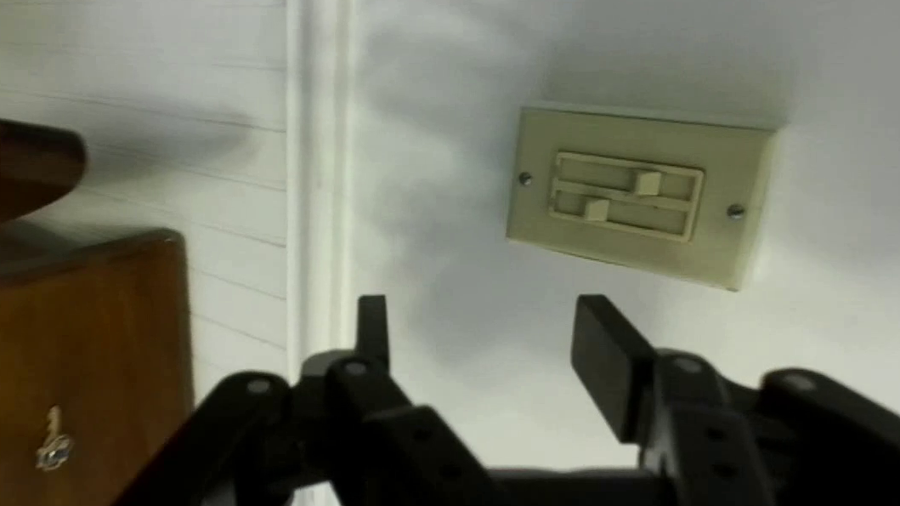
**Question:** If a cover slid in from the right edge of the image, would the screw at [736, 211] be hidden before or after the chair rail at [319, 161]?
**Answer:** Before.

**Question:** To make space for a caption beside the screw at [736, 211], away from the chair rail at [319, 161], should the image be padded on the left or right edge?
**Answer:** Right.

